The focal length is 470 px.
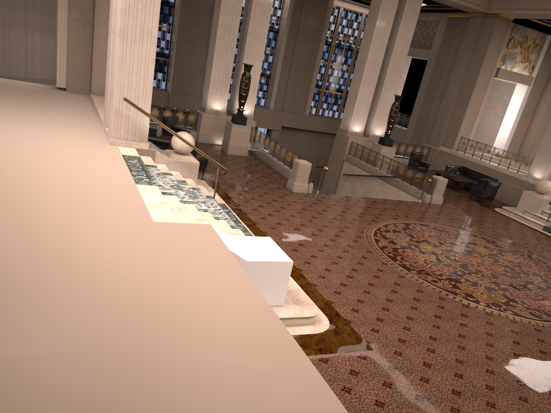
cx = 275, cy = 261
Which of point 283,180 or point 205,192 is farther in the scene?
point 283,180

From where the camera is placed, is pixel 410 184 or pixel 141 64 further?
pixel 410 184

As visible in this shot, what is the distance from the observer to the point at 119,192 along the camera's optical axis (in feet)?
22.4

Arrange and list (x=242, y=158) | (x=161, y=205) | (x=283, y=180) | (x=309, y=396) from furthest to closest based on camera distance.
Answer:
(x=242, y=158) → (x=283, y=180) → (x=161, y=205) → (x=309, y=396)

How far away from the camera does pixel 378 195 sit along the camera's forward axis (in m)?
16.8

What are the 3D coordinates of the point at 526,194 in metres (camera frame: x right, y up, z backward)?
(8.25, 2.19, -15.58)

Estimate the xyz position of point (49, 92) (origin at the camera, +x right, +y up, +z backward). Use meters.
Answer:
(-6.42, 4.78, -13.48)

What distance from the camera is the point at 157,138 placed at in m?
12.2

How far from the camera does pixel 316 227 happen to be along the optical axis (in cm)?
1036

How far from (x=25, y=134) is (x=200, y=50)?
48.3ft

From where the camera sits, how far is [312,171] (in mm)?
12744

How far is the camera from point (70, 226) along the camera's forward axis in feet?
17.8

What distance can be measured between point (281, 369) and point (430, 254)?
7.40 metres

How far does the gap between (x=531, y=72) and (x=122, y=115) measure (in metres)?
19.3

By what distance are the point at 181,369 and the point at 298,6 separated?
22.9 metres

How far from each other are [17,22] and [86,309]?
792 inches

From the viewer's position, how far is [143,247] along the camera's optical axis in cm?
531

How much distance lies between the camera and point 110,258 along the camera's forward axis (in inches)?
192

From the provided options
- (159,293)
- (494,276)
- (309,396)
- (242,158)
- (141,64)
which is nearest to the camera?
(309,396)

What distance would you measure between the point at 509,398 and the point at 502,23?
1764 centimetres

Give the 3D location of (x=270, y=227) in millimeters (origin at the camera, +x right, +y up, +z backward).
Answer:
(-94, 694, -9756)

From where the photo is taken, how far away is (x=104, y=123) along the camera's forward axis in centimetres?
1041
